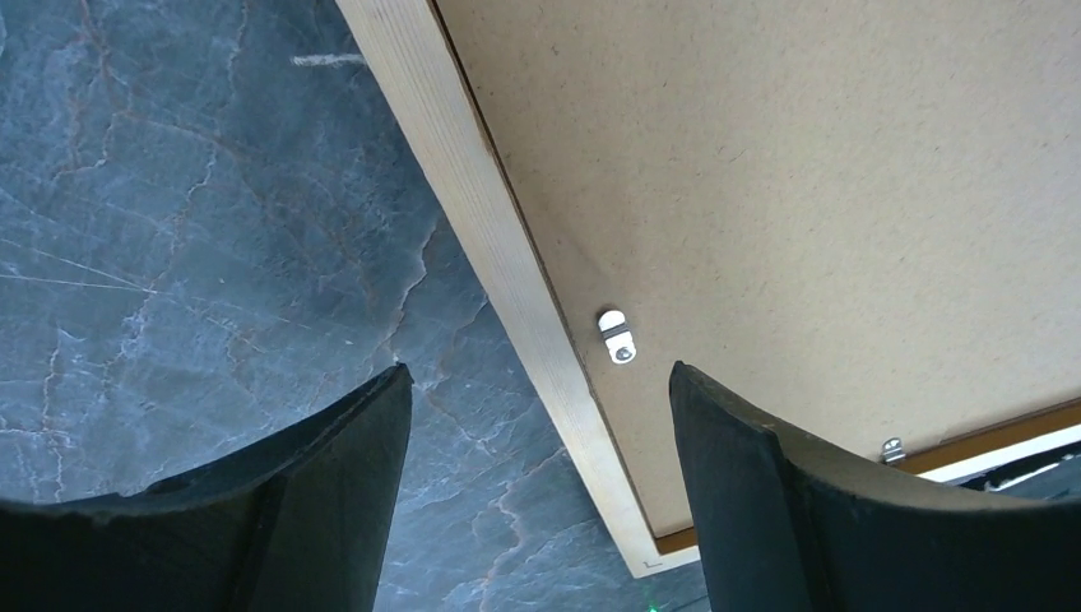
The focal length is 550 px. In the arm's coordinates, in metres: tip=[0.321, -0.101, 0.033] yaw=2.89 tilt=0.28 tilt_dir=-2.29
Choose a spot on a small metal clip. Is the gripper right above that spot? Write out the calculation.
Small metal clip: pixel (613, 321)
Going straight down, the gripper lands at: (537, 351)
Offset right in the picture ≈ 0.024 m
Offset up in the picture ≈ 0.001 m
Picture right, in the arm's axes = (cos(yaw), sin(yaw)) = (cos(2.89), sin(2.89)) = (-0.969, 0.249)
Picture up, in the arm's axes = (-sin(yaw), cos(yaw)) = (-0.249, -0.969)
Move = offset right · picture right + offset up · picture up = 0.024 · (-0.969, 0.249) + 0.001 · (-0.249, -0.969) = (-0.024, 0.005) m
Target = tip + move = (0.321, -0.101) + (-0.024, 0.005) = (0.297, -0.096) m
Length of the move = √((-0.024)² + 0.005²) = 0.025 m
Lined up (within 0.02 m)? 0.025 ≥ 0.02, so no
